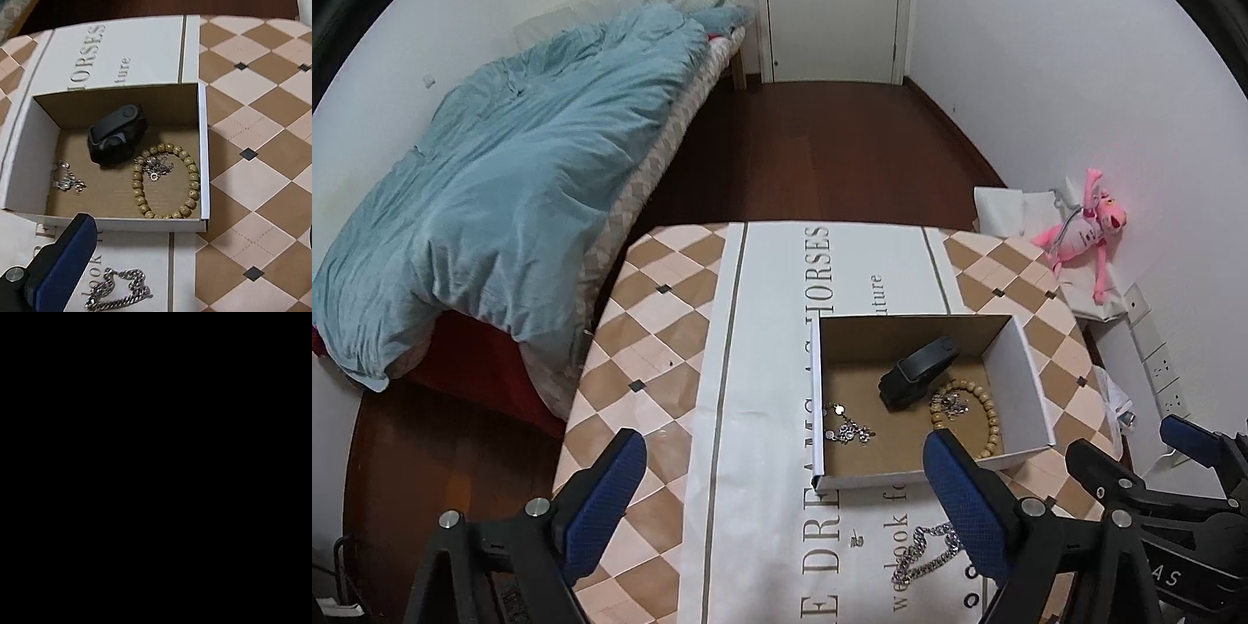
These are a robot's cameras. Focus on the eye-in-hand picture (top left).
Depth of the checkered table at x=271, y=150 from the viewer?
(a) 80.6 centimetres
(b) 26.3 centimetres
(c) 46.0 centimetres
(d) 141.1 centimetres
(b) 26.3 centimetres
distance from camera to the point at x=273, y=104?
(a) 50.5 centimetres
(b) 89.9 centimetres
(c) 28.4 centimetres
(c) 28.4 centimetres
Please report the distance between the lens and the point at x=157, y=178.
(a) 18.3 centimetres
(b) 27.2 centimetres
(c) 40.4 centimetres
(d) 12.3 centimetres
(b) 27.2 centimetres
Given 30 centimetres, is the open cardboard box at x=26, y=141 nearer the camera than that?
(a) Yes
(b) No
(a) Yes
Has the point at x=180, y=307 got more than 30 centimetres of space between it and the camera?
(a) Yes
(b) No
(b) No
